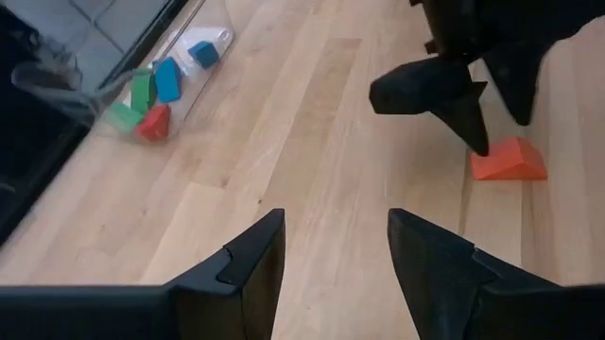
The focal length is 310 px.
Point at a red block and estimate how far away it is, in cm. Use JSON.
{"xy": [152, 128], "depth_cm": 37.8}
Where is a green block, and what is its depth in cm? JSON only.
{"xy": [144, 81], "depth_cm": 43.3}
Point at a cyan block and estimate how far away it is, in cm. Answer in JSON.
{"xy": [204, 53], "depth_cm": 44.2}
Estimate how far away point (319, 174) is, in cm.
32.4
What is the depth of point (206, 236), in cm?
31.3
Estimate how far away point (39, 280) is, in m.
0.33
